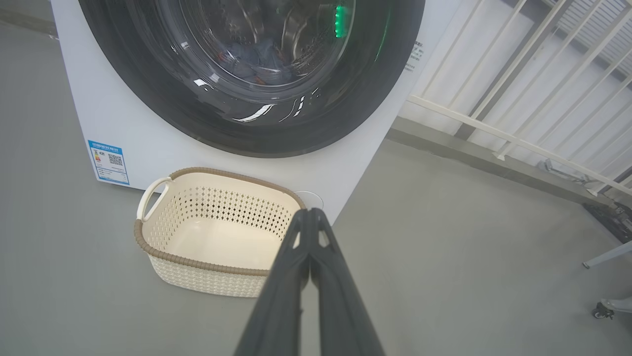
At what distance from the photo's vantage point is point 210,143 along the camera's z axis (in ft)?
1.44

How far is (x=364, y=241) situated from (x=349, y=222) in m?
0.07

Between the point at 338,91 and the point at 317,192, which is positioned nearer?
the point at 338,91

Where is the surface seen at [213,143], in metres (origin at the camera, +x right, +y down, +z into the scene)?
(-0.187, -0.056, 0.439)

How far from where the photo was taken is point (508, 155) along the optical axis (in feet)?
5.48

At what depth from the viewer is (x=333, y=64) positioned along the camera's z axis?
1.308 ft

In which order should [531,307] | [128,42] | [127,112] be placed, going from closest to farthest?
[128,42], [127,112], [531,307]

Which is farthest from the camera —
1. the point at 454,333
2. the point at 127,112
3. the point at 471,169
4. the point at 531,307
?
the point at 471,169

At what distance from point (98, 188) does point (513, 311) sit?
1134 millimetres

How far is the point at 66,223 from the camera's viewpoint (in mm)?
456

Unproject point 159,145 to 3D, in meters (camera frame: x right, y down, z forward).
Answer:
(-0.312, -0.057, 0.476)

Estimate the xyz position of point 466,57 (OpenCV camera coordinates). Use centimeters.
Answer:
(78.9, -61.1, 123.8)

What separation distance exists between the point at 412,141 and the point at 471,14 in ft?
2.21

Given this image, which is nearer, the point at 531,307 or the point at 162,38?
the point at 162,38

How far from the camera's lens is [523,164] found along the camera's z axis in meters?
1.67

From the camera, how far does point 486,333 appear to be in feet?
1.91

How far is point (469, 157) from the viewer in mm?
1487

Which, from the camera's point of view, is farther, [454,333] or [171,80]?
[454,333]

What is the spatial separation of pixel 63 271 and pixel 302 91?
52.2 centimetres

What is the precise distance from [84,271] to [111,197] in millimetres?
181

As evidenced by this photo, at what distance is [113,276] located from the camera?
1.373 feet

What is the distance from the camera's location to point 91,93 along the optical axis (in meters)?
0.40

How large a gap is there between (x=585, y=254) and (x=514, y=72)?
1.00m
